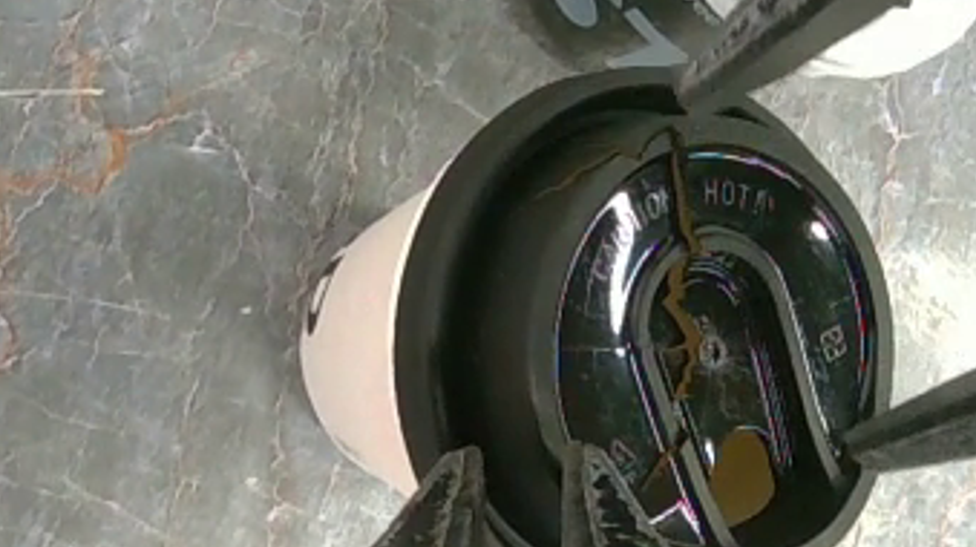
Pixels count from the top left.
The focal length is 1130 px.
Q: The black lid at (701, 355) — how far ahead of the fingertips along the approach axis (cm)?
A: 2.6cm
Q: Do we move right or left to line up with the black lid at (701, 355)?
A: Right
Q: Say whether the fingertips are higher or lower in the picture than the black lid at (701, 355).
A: Lower
